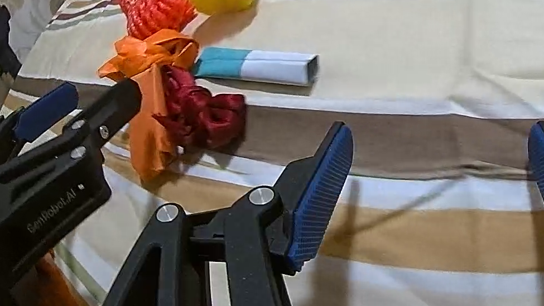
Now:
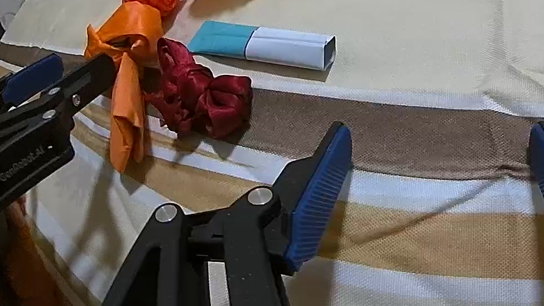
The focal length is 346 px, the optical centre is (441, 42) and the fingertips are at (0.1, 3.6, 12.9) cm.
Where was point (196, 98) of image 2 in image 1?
[196, 114]
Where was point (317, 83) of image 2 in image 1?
[303, 97]
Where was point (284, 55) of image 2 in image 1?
[273, 74]
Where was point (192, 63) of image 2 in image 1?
[193, 85]
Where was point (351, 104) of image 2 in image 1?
[332, 115]
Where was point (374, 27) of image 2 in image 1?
[354, 43]
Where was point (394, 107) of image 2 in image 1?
[369, 115]
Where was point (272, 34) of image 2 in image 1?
[263, 56]
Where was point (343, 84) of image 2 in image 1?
[325, 96]
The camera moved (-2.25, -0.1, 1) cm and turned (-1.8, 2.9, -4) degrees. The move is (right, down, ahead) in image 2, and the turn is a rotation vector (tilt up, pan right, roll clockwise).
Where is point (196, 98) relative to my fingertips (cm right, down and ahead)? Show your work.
Match in image 1: (196, 114)
Lens distortion: too large to triangulate
Estimated depth ≈ 12.1 cm
Right of the camera ≈ -10.6 cm
Down from the camera ≈ 2.4 cm
Offset = (right, down, depth) - fingertips = (-10.6, 2.4, 12.1) - (0.1, 3.6, 12.9) = (-10.7, -1.2, -0.8) cm
Would the fingertips close on that exact spot? no
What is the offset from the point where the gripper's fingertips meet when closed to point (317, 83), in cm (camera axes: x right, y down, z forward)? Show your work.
Match in image 1: (303, 97)
Lens distortion: too large to triangulate
Estimated depth ≈ 14.6 cm
Right of the camera ≈ -5.5 cm
Down from the camera ≈ 1.8 cm
Offset = (right, down, depth) - fingertips = (-5.5, 1.8, 14.6) - (0.1, 3.6, 12.9) = (-5.6, -1.8, 1.7) cm
Would the fingertips close on that exact spot? no
